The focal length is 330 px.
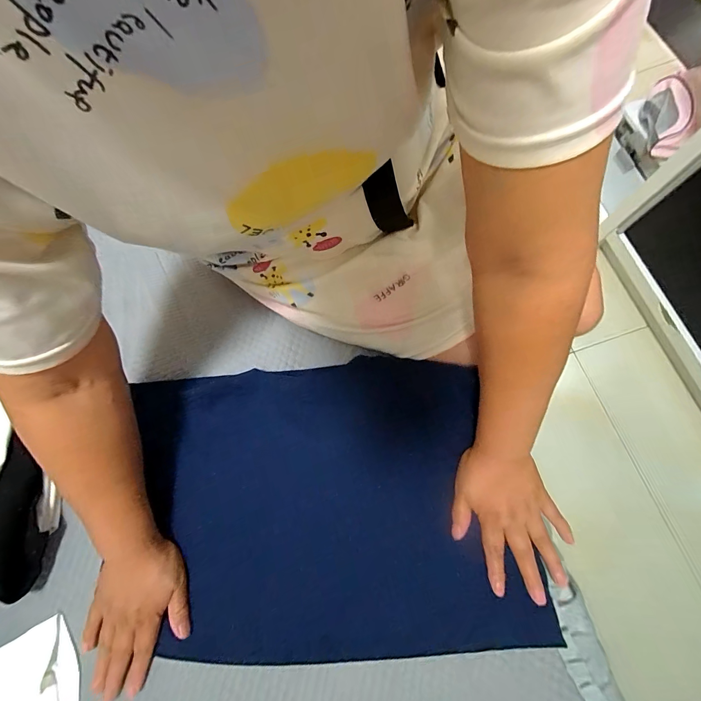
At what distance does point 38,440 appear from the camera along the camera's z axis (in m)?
0.288

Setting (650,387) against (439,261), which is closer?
(439,261)

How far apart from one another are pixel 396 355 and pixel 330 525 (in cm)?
22.7

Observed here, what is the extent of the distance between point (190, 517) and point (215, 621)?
4.54 inches

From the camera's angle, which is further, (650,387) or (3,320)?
(650,387)

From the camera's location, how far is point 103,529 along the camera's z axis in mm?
333

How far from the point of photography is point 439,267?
0.381 meters

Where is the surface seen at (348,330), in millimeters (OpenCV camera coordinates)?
(-2, -26, 414)

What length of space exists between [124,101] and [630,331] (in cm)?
118.4

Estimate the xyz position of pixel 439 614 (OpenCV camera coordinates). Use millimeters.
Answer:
(100, 294, 363)

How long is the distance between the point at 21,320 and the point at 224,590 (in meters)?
0.345

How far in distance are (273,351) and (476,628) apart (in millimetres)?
403

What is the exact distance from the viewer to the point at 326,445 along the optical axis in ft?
1.380

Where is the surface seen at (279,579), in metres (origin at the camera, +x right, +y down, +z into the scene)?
(-0.081, 0.263, 0.375)

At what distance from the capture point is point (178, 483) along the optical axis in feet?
1.317

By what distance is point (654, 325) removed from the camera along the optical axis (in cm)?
84.3

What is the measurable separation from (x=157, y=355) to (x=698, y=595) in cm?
117.9

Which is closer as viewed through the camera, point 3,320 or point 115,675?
point 3,320

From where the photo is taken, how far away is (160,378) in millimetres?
447

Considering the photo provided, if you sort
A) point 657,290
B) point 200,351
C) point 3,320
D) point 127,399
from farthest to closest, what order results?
point 657,290 > point 200,351 > point 127,399 > point 3,320

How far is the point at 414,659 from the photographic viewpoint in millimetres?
355

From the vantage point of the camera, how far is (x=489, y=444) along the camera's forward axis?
0.336 m

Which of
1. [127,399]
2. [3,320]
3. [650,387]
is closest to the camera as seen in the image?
[3,320]
